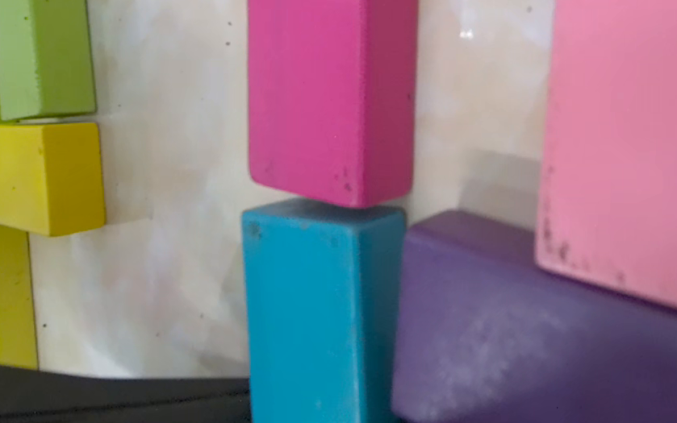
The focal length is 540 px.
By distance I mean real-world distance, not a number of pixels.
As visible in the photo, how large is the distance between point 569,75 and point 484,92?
0.027 metres

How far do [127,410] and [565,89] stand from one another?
0.303ft

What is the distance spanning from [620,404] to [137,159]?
14.0 cm

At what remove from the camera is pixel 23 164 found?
0.180 meters

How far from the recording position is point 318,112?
92 millimetres

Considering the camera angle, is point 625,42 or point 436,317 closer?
point 625,42

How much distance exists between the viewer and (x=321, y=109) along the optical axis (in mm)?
91

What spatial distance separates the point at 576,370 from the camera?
0.220 feet

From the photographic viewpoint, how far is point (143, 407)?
0.364 feet

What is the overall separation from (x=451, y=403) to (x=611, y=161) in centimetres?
4.1

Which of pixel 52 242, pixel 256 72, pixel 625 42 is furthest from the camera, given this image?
pixel 52 242

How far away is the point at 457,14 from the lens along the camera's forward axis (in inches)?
3.44

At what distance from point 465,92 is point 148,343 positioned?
4.91 inches

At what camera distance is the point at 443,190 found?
95 millimetres

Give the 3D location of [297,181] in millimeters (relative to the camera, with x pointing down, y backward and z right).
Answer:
(-5, -98, -6)

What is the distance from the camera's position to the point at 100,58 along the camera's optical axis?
0.172 metres

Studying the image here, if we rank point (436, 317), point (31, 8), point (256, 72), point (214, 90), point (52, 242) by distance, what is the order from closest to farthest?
point (436, 317) < point (256, 72) < point (214, 90) < point (31, 8) < point (52, 242)

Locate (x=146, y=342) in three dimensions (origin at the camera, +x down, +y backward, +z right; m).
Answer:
(0.034, -0.175, -0.053)

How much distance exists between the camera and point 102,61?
17.2 cm

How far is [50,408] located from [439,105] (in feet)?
0.269

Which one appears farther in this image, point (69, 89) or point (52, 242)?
point (52, 242)

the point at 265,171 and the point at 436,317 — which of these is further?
the point at 265,171

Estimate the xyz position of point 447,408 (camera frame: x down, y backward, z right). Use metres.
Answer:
(0.026, -0.081, 0.017)
